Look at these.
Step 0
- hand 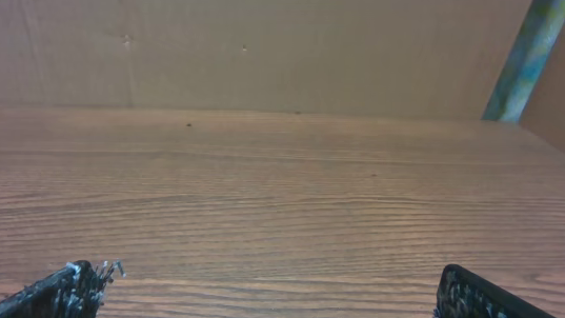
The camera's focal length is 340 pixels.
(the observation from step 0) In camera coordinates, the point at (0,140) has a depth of 47 cm.
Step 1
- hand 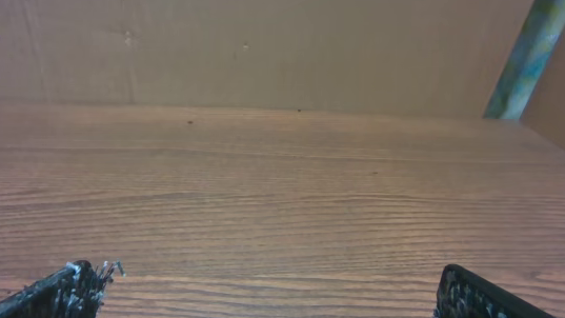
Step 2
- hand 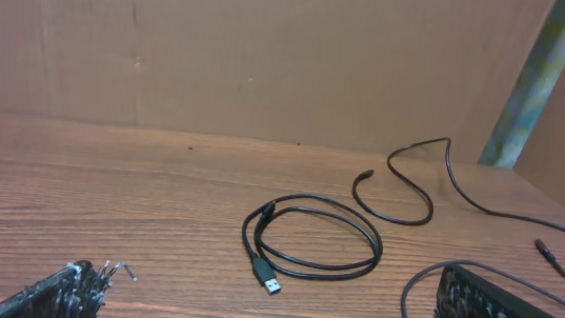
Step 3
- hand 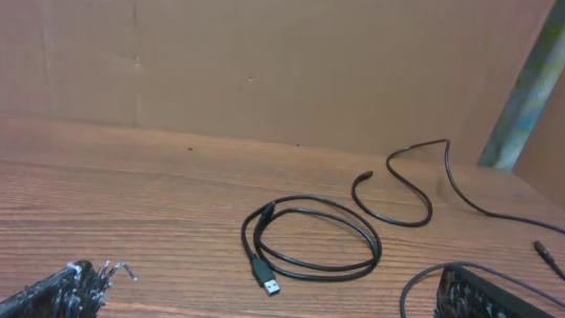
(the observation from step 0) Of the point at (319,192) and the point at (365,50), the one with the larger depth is the point at (365,50).
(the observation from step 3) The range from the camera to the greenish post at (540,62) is 61 cm.
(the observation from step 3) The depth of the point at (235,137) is 64 cm.
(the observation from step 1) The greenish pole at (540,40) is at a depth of 61 cm.
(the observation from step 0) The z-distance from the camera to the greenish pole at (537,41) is 61 cm.
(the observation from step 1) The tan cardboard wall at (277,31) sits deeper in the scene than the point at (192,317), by 30 cm.
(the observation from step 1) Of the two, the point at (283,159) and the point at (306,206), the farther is the point at (283,159).
